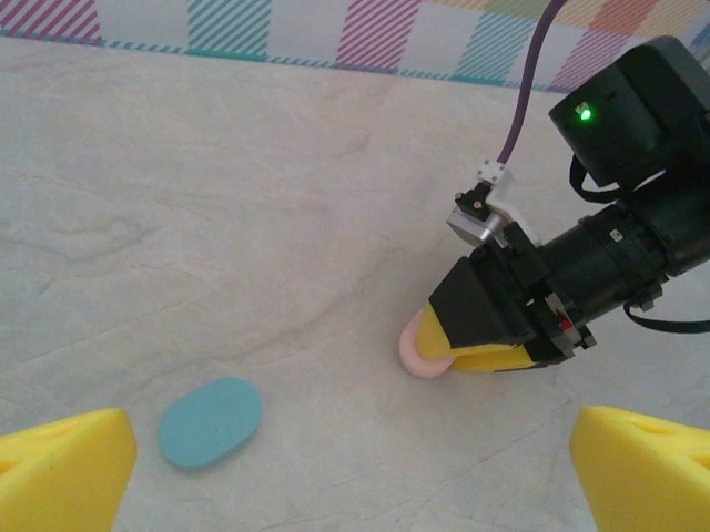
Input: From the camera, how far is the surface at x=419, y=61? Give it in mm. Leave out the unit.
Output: 579
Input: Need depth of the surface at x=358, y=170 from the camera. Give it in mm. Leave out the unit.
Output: 433
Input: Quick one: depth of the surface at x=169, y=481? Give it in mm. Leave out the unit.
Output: 245
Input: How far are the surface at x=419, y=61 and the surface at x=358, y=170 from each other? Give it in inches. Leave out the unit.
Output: 9.7
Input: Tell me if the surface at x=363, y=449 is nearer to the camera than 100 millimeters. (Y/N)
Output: N.
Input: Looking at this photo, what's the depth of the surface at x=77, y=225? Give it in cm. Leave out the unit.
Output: 32.0
